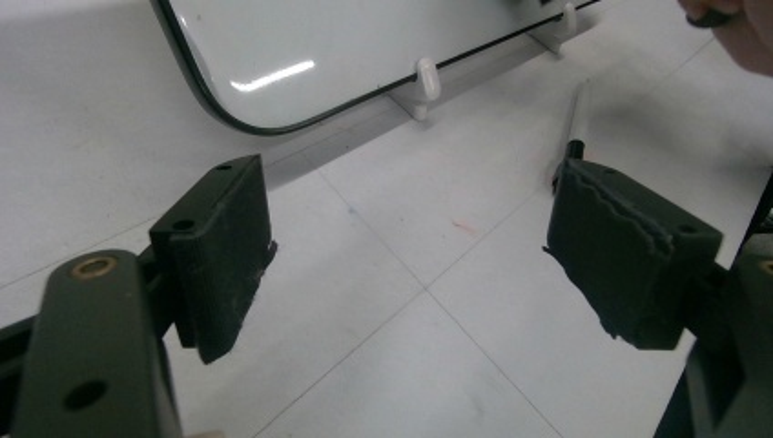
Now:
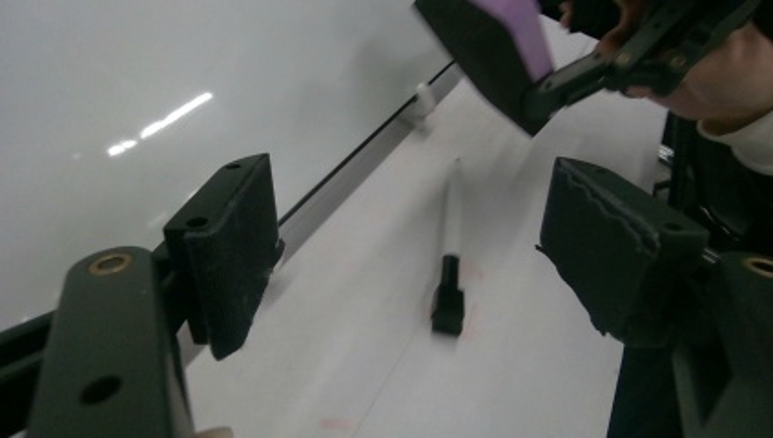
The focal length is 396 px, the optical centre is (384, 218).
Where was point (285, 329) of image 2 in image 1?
[427, 153]
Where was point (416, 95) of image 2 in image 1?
[560, 15]
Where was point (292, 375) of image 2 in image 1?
[431, 184]
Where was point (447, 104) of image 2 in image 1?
[580, 41]
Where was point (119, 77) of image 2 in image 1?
out of view
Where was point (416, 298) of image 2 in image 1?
[540, 167]
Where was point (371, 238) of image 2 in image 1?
[504, 114]
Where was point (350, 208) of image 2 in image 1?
[488, 89]
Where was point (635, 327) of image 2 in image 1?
on the gripper
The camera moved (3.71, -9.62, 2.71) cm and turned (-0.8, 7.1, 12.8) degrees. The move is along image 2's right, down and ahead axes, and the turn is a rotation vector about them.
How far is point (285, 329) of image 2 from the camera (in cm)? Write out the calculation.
Same point in image 1: (427, 153)
Lens distortion: small
Without the rotation = (427, 153) rotated by (0.8, -7.1, -12.8) degrees = (362, 145)
Disparity in y = 145 − 329 = -184 px
Pixels from centre = 145 − 218 = -73 px
Depth = (focal length × move down − pixels from centre × move ahead) / disparity = (396 × (-9.62) − (-73) × 2.71) / (-184) = (-3809.52 − (-197.83)) / (-184) = -3611.69 / (-184) = 19.6 cm
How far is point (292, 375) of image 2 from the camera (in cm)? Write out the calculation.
Same point in image 1: (431, 184)
Lens distortion: small
Without the rotation = (431, 184) rotated by (0.8, -7.1, -12.8) degrees = (373, 175)
Disparity in y = 175 − 375 = -200 px
Pixels from centre = 175 − 218 = -43 px
Depth = (focal length × move down − pixels from centre × move ahead) / disparity = (396 × (-9.62) − (-43) × 2.71) / (-200) = (-3809.52 − (-116.53)) / (-200) = -3692.99 / (-200) = 18.5 cm
